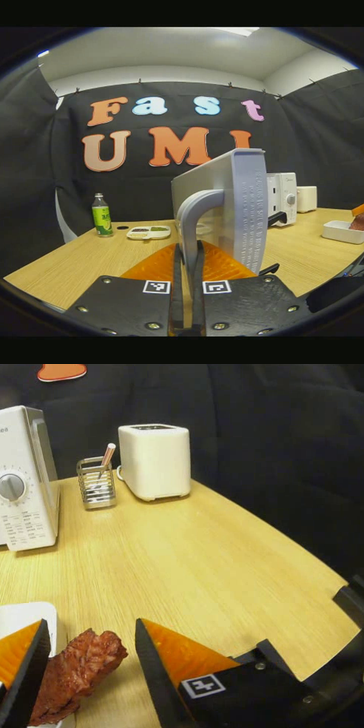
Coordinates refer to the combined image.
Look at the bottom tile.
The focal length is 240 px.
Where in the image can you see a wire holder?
(95, 484)

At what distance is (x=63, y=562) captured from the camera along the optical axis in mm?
305

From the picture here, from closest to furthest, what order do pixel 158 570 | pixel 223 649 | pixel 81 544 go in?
pixel 223 649 → pixel 158 570 → pixel 81 544

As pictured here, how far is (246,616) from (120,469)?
1.863 ft

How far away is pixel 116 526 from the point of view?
399mm

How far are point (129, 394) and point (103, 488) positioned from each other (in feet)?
1.357

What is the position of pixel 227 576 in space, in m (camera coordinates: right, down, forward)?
(0.061, 0.044, 0.298)

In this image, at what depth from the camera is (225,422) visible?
2.292 feet

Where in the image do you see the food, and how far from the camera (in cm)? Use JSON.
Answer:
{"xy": [77, 677], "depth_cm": 12.2}

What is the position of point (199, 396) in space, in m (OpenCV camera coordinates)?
(0.115, -0.557, 0.658)

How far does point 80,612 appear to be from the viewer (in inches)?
9.25

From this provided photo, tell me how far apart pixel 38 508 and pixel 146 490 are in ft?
0.738

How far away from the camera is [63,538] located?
35.8cm

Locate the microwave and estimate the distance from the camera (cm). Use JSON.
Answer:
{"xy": [14, 477], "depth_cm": 22.5}

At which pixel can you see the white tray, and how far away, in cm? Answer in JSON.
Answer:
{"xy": [18, 621], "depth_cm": 17.4}

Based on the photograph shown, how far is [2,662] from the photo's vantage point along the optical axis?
0.074 meters

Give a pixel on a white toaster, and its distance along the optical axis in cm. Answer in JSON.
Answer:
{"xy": [154, 461], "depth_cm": 41.0}

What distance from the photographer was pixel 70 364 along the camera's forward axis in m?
0.430

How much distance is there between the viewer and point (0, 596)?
0.230 meters

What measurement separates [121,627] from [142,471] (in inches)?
12.72

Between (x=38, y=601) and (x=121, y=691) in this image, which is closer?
(x=121, y=691)

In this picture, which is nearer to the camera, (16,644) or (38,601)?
(16,644)
